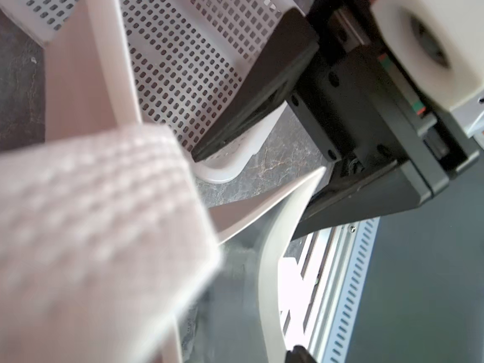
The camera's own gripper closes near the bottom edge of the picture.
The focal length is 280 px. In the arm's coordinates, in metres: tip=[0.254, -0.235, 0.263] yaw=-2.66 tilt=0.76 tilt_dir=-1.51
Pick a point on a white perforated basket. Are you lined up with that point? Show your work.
White perforated basket: pixel (204, 3)
Going straight down, the gripper lands at: (126, 293)
Error right in the picture ~ 0.084 m
Error up in the picture ~ 0.367 m
Picture right, in the arm's axes = (cos(yaw), sin(yaw)) = (cos(-2.66), sin(-2.66)) = (-0.886, -0.463)
Picture up, in the arm's axes = (-sin(yaw), cos(yaw)) = (0.463, -0.886)
Move = error right * picture right + error up * picture up = 0.084 * (-0.886, -0.463) + 0.367 * (0.463, -0.886) = (0.095, -0.364) m
Goal = tip + move = (0.254, -0.235) + (0.095, -0.364) = (0.349, -0.599) m
Distance to move = sqrt(0.095**2 + (-0.364)**2) = 0.376 m
Lined up (within 0.02 m)? 0.376 >= 0.02, so no
